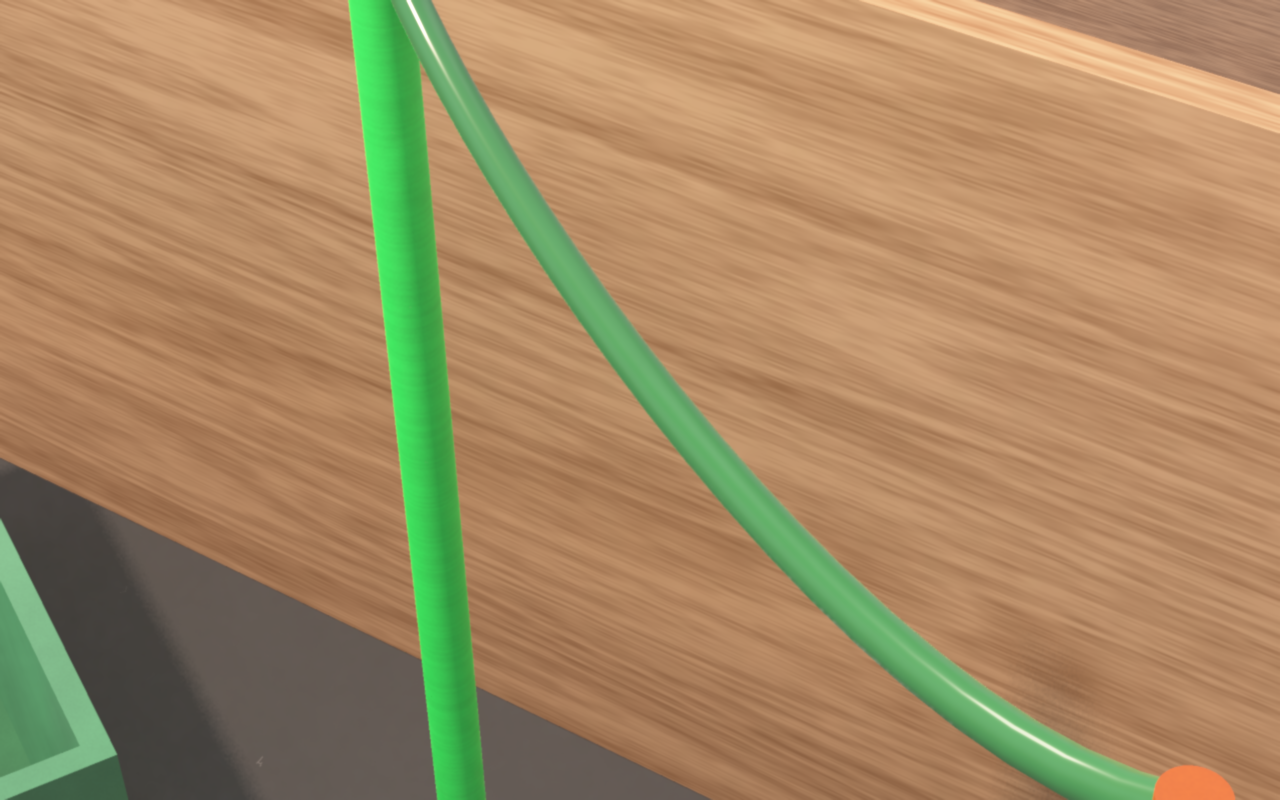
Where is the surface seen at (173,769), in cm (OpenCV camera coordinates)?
(-18.7, 14.8, 95.6)

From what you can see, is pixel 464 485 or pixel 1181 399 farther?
pixel 464 485

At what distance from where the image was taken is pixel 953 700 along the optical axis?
1.413ft

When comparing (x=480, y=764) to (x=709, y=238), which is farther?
(x=709, y=238)

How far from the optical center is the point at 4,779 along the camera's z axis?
73.7 centimetres

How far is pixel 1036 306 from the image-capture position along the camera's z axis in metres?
0.85

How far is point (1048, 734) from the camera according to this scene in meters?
0.41

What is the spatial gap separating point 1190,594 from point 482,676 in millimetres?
419

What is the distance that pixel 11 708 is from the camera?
3.104 feet

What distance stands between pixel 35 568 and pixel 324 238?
191 mm

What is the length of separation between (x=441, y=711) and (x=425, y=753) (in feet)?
0.58

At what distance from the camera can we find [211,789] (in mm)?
948

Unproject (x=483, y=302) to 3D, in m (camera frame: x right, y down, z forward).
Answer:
(-0.067, -0.042, 1.016)

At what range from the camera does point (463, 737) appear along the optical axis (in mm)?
798

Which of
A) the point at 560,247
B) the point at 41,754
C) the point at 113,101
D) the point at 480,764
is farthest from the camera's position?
the point at 113,101

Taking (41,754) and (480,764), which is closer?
(480,764)

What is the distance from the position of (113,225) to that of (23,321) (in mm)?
125

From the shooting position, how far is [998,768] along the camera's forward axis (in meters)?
1.01

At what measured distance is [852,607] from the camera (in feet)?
1.51

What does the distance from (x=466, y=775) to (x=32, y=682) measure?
0.504ft

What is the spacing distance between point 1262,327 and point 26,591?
0.42 metres

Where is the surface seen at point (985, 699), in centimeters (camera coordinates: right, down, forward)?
(6.2, 5.3, 42.6)

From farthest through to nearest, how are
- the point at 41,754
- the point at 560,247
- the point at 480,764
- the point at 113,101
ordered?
the point at 113,101
the point at 41,754
the point at 480,764
the point at 560,247
